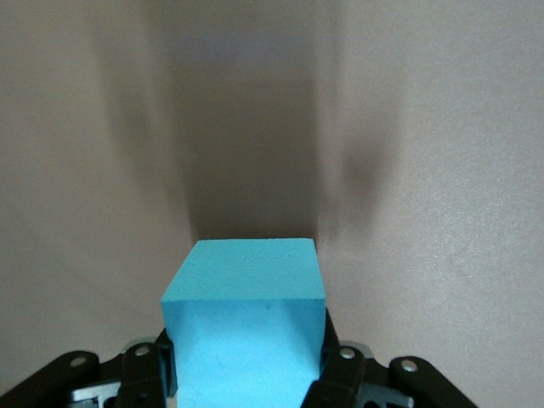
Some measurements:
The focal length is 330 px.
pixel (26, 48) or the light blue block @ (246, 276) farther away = Pixel (26, 48).
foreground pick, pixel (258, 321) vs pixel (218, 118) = Pixel (258, 321).
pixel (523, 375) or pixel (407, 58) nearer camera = Pixel (407, 58).
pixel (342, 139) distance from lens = 6.0 inches.
